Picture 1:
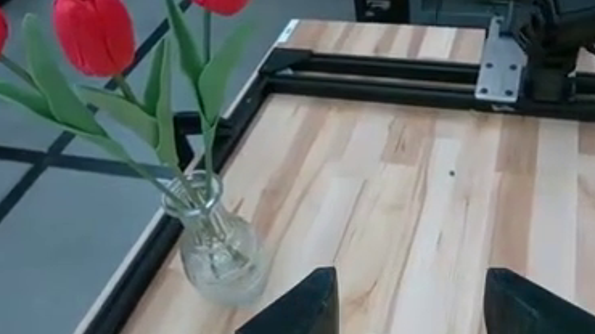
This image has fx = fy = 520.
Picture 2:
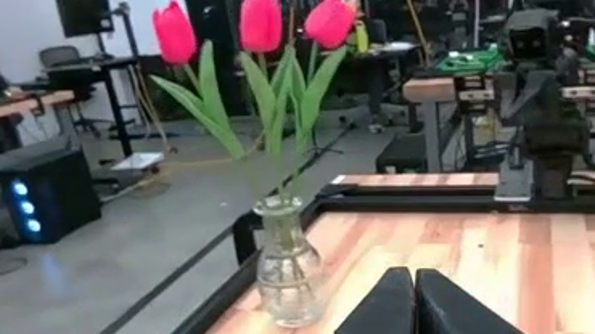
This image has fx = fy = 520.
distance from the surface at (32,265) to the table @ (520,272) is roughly 315.8 cm
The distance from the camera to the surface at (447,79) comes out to 207.7 cm.
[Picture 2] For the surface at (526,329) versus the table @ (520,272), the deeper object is the table @ (520,272).
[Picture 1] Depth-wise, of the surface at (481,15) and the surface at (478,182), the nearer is the surface at (478,182).
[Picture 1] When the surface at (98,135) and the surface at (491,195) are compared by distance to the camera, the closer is the surface at (98,135).
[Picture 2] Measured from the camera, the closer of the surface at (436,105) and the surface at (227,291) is the surface at (227,291).
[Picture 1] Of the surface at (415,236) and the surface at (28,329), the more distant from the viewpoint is the surface at (28,329).
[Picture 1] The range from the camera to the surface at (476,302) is 44.9 cm.
